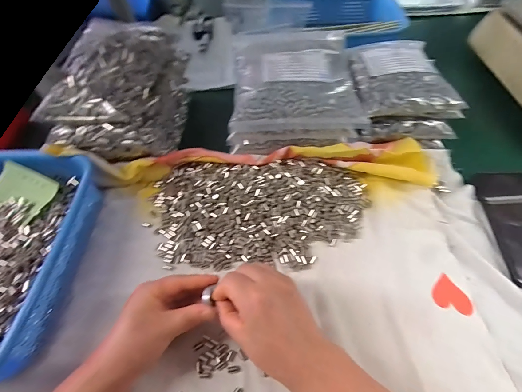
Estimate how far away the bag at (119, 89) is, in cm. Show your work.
Edges: (33, 112), (188, 111)
Real size: about 24.6 cm
Size in pixels = sqrt((188 - 33)^2 + (112 - 111)^2) = 155 px
Focal length: about 260 px
Distance from the camera = focal length * real size / size in pixels = 260 * 24.6 / 155 = 41.3 cm
